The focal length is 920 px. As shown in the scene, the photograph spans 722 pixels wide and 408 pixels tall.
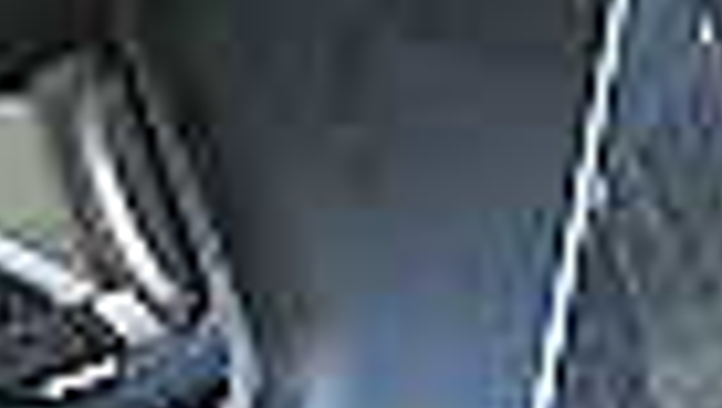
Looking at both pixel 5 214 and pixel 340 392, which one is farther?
pixel 340 392

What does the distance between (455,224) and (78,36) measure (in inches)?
8.48

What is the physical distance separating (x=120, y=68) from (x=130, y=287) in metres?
0.106

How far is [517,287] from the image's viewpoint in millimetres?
385

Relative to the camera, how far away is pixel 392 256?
395 millimetres

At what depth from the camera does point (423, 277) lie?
39.2 centimetres

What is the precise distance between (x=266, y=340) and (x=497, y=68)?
153 mm

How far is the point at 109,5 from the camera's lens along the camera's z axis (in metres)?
0.452

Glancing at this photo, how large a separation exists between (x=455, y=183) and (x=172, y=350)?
0.161 m

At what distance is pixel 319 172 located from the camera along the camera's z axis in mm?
402

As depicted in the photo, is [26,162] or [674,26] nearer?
[26,162]

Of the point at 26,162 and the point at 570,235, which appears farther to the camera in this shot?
the point at 570,235

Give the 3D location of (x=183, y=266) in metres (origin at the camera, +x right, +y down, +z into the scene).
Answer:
(-0.073, 0.026, 0.371)

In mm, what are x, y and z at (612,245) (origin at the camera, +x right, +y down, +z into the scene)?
(177, 28, 687)

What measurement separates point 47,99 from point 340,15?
0.142 metres

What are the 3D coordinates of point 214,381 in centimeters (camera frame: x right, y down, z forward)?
(-7.0, 8.4, 43.8)

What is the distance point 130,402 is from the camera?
44.8cm

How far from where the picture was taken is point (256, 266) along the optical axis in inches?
15.88

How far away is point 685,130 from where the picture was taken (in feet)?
2.218

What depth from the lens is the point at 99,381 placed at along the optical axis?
1.476 feet

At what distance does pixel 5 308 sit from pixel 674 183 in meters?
0.519
